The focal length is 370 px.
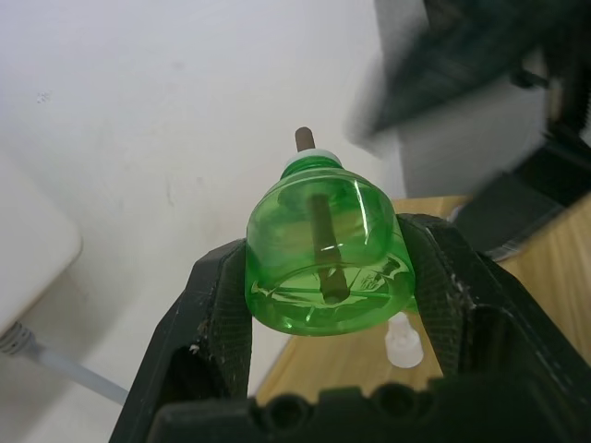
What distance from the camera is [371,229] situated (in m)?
0.090

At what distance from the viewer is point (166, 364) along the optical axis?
0.061 m

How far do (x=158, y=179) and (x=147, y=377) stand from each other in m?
0.279

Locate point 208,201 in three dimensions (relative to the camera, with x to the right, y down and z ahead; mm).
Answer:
(-87, -20, 365)

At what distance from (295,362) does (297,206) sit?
0.322 metres

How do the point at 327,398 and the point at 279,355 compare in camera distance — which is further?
the point at 279,355

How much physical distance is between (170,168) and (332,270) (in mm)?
274

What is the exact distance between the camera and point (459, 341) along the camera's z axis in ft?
0.218

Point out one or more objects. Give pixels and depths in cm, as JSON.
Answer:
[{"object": "green wick bottle", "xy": [324, 256], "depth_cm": 8.5}]

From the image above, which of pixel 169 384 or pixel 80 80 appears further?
pixel 80 80

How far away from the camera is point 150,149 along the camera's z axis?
307 millimetres

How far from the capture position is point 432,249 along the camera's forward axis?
0.077 meters

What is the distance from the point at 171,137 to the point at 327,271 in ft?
0.912

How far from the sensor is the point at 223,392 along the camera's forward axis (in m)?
0.069

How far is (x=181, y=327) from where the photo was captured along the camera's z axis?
66mm

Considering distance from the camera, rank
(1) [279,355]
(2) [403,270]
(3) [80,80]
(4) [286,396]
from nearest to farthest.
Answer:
(4) [286,396], (2) [403,270], (3) [80,80], (1) [279,355]

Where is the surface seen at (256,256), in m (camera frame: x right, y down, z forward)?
(-0.010, 0.009, 0.094)

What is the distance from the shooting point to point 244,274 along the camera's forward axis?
0.095m
